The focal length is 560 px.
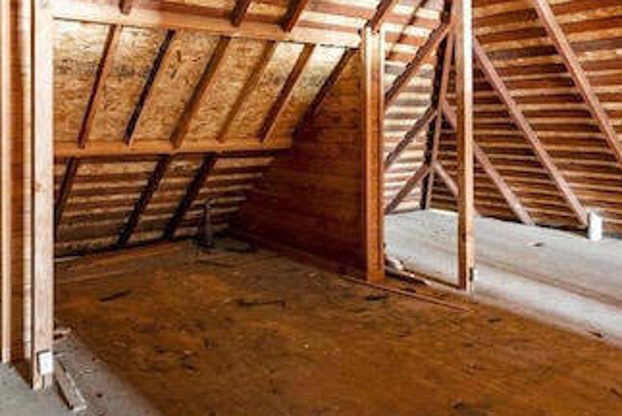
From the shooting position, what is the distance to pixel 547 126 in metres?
5.77

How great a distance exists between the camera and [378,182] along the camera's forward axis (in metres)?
4.97

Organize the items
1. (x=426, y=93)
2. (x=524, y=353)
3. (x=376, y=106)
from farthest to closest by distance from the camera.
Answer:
(x=426, y=93) → (x=376, y=106) → (x=524, y=353)

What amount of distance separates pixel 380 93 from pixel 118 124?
88.0 inches

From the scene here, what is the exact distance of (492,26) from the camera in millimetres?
5005

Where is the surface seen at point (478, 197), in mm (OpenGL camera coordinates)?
(2241, 183, -7664)

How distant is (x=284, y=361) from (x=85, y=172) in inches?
101

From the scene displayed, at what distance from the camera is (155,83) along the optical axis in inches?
166

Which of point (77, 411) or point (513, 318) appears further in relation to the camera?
point (513, 318)

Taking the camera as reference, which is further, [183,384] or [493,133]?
[493,133]

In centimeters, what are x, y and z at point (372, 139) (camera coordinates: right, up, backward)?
(54, 62, -490)

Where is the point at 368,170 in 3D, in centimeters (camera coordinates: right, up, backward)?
(50, 35, -493)

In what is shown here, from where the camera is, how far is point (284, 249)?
19.9 feet

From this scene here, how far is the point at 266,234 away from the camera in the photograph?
630 cm

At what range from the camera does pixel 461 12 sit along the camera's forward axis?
14.5 ft

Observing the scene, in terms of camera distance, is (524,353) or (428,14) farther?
(428,14)

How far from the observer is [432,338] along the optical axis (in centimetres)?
398

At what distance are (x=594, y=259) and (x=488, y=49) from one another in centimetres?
251

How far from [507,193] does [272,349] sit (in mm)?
4563

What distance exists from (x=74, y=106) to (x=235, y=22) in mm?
1406

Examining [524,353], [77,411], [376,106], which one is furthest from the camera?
[376,106]

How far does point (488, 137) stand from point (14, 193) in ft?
16.5

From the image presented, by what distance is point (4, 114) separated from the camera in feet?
9.94
